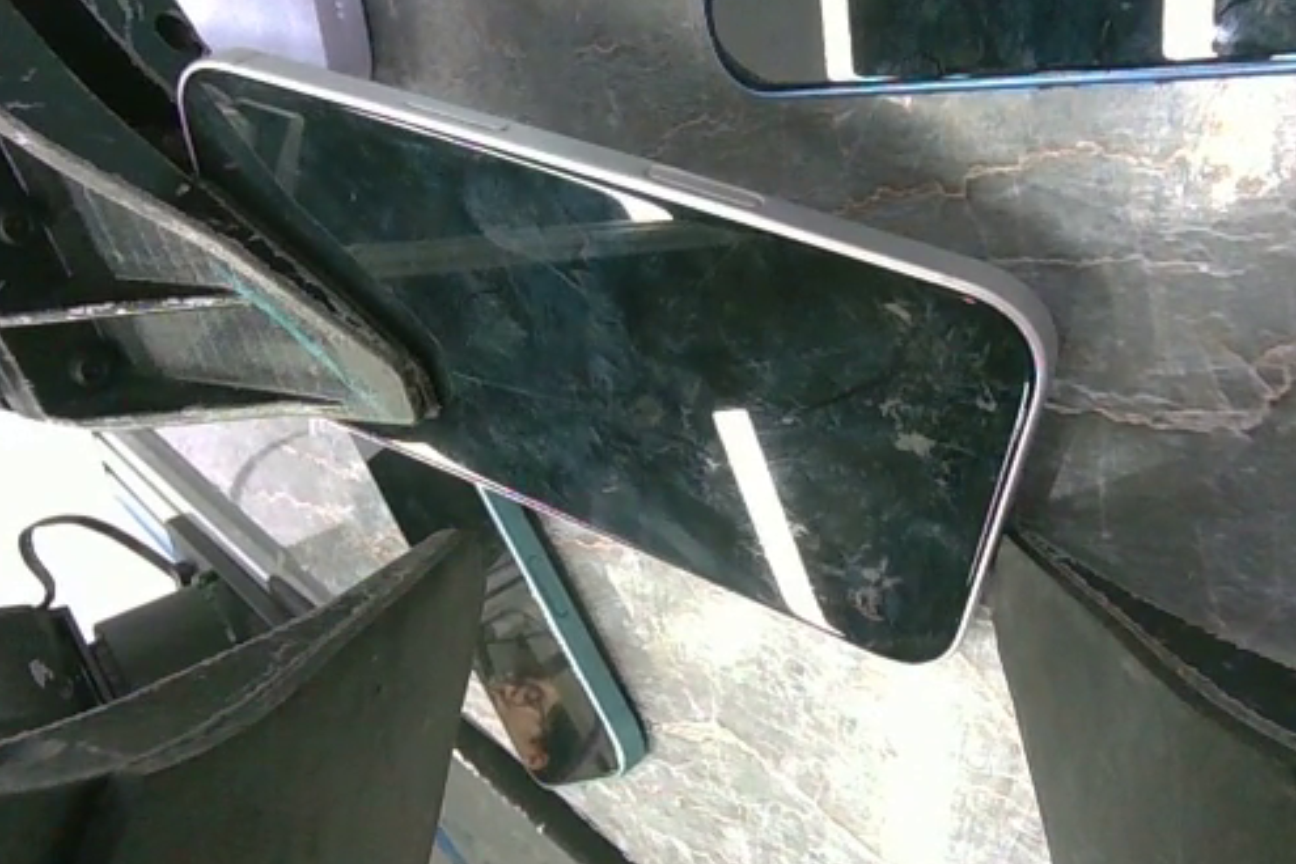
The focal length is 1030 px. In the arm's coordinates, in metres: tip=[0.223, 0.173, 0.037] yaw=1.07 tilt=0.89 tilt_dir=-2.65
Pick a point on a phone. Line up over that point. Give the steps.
Phone: at (784, 396)
Where the gripper would land: (791, 526)
Error right in the picture ≈ 0.001 m
Error up in the picture ≈ 0.022 m
Picture right, in the arm's axes = (cos(yaw), sin(yaw)) = (cos(1.07), sin(1.07)) = (0.480, 0.877)
Picture up, in the arm's axes = (-sin(yaw), cos(yaw)) = (-0.877, 0.480)
Move = error right · picture right + error up · picture up = 0.001 · (0.480, 0.877) + 0.022 · (-0.877, 0.480) = (-0.019, 0.011) m
Goal = tip + move = (0.223, 0.173) + (-0.019, 0.011) = (0.204, 0.184) m
Distance to move = √((-0.019)² + 0.011²) = 0.022 m
Lined up before the move (within 0.02 m)? 0.022 ≥ 0.02, so no
